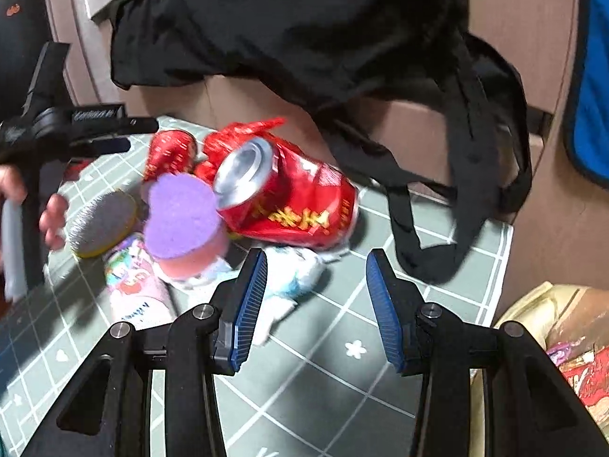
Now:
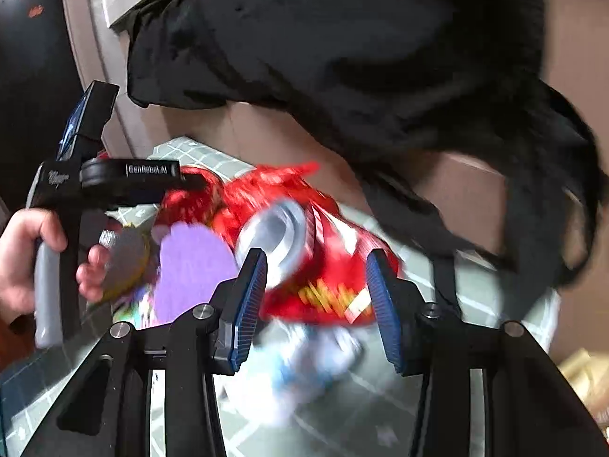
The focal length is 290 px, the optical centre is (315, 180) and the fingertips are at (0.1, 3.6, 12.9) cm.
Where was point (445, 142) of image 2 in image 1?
[390, 90]
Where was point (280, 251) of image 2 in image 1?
[250, 173]
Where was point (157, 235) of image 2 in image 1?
[144, 192]
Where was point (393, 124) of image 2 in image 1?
[344, 76]
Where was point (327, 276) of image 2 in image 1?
[294, 203]
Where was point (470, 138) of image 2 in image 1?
[410, 84]
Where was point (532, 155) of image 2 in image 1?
[461, 91]
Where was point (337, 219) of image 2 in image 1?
[301, 157]
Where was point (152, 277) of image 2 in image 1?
[142, 226]
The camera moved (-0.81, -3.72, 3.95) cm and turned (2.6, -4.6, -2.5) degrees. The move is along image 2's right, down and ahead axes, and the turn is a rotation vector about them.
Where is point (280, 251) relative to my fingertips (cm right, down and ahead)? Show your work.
Match in image 1: (250, 173)
Lens distortion: small
Without the rotation = (250, 173) rotated by (-2.6, 4.6, 2.5) degrees = (274, 184)
Disparity in y = 184 - 251 = -67 px
Pixels from centre = 184 - 180 = 4 px
Depth = (focal length · move down - pixels from centre · move ahead) / disparity = (290 · (-3.72) - 4 · 3.95) / (-67) = (-1078.8 - 15.8) / (-67) = -1094.6 / (-67) = 16.3 cm
Right of the camera = (x - centre x) · depth / focal length = (280 - 315) · 16.3 / 290 = -2.0 cm
Down from the camera = (y - centre y) · depth / focal length = (251 - 180) · 16.3 / 290 = 4.0 cm
Offset = (right, down, depth) - fingertips = (-2.0, 4.0, 16.3) - (0.1, 3.6, 12.9) = (-2.1, 0.4, 3.4) cm
Is that point where the fingertips would close? no
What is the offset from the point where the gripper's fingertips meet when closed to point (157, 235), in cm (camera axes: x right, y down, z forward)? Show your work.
Match in image 1: (144, 192)
Lens distortion: too large to triangulate
Depth ≈ 25.2 cm
Right of the camera ≈ -15.7 cm
Down from the camera ≈ 5.4 cm
Offset = (right, down, depth) - fingertips = (-15.7, 5.4, 25.2) - (0.1, 3.6, 12.9) = (-15.8, 1.8, 12.3) cm
Is that point where the fingertips would close? no
